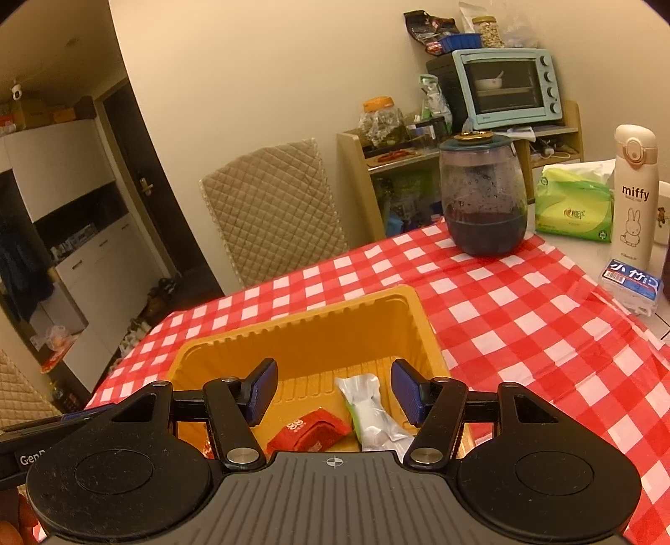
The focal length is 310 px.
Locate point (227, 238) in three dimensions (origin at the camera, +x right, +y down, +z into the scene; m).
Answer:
(-0.381, -0.181, 1.064)

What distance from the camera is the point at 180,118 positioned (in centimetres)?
104.5

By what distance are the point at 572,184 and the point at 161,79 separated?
143.8cm

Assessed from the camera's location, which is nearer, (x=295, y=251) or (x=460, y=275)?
(x=460, y=275)

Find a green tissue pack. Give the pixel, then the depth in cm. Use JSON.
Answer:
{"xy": [574, 206], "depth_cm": 36.1}

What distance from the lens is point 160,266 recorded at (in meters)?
2.874

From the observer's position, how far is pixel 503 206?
35.7cm

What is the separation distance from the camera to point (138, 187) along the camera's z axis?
258.2 cm

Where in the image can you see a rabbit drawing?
(632,229)

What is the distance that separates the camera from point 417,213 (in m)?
1.248

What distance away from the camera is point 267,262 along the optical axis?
1.126m

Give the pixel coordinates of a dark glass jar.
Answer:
(481, 196)

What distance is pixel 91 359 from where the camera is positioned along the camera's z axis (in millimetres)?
1681

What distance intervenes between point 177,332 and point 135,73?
4.074 feet

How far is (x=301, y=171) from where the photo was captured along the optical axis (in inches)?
39.98

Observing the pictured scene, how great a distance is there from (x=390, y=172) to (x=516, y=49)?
2.483 ft

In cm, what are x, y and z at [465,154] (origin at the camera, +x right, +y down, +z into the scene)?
(16.8, -17.3, 35.1)

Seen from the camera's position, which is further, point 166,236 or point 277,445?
point 166,236

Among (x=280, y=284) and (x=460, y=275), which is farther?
(x=280, y=284)

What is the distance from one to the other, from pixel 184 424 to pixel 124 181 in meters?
3.095
